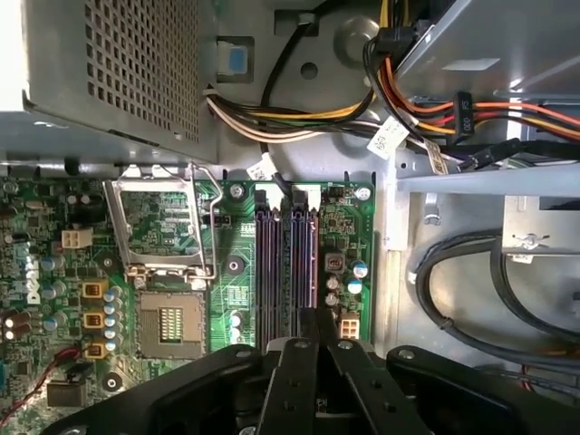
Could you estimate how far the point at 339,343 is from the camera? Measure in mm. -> It's 122 mm away.
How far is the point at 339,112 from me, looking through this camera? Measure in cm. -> About 19.9 cm.
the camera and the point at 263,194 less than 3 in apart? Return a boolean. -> False
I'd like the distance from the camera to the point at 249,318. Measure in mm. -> Somewhere near 212 mm.
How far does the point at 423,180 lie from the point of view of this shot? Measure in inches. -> 6.1 in or so.
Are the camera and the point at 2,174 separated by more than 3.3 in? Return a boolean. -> True
